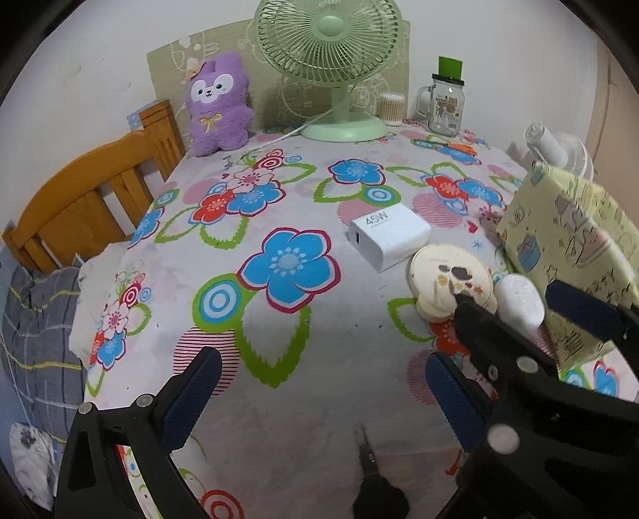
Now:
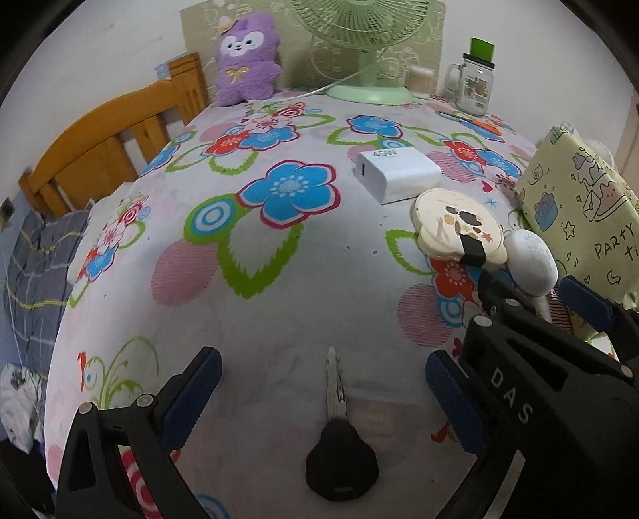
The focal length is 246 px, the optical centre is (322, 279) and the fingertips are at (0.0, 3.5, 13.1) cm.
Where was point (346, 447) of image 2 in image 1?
[381, 493]
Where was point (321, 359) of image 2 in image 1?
[350, 431]
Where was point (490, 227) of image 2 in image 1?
[480, 278]
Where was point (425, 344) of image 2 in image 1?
[432, 402]
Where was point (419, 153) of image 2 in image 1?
[408, 210]
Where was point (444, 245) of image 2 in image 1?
[441, 310]
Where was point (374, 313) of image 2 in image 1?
[388, 385]
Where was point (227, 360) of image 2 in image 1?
[269, 442]
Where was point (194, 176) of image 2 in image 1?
[188, 250]
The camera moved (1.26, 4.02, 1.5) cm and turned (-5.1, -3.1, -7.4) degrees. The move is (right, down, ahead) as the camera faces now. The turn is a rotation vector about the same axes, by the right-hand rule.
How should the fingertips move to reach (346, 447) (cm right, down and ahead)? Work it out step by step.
Same point in image 1: (381, 493)
Lens distortion: too large to triangulate
Depth: about 8.6 cm
Right of the camera: about 1.0 cm
Down from the camera: about 7.1 cm
From the fingertips = (right, down, depth) - fingertips = (1.0, 7.1, 8.6) - (0.0, 3.5, 13.1) = (1.0, 3.6, -4.5) cm
Would the fingertips close on that exact spot? no
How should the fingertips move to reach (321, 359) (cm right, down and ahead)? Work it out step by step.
Same point in image 1: (350, 431)
Lens distortion: too large to triangulate
Depth: about 11.5 cm
Right of the camera: about 0.0 cm
Down from the camera: about 3.9 cm
From the fingertips = (right, down, depth) - fingertips = (0.0, 3.9, 11.5) - (0.0, 3.5, 13.1) = (0.0, 0.4, -1.6) cm
Would the fingertips close on that exact spot? yes
